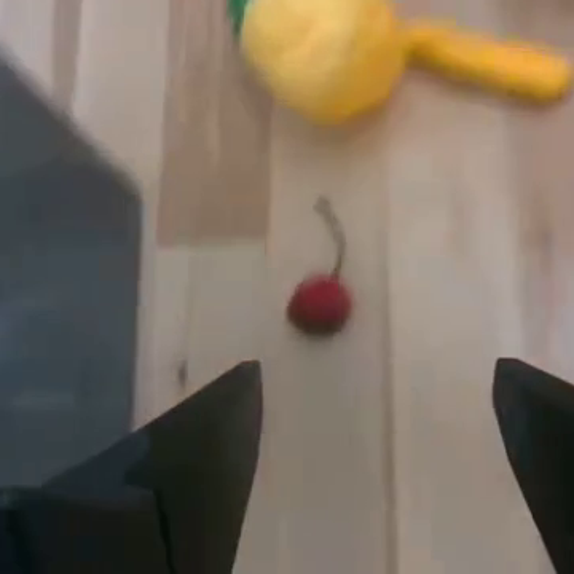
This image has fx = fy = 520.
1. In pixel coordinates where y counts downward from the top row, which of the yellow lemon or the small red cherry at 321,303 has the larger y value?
the small red cherry
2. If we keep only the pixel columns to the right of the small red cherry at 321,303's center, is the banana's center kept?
yes
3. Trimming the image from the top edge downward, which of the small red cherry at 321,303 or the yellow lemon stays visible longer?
the small red cherry
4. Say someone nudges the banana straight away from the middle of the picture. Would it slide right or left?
right
